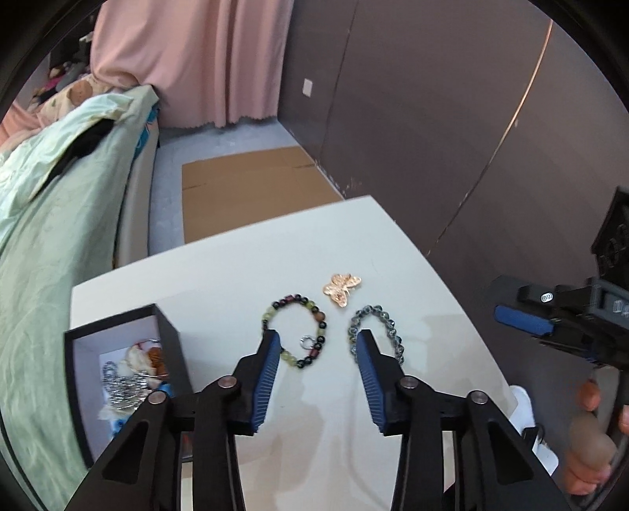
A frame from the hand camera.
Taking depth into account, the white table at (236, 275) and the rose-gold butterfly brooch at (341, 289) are eleven centimetres apart.
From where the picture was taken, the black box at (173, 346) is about sixteen centimetres away.
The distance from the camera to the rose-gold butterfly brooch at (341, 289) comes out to twenty-four centimetres.
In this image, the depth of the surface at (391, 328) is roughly twenty-three centimetres.
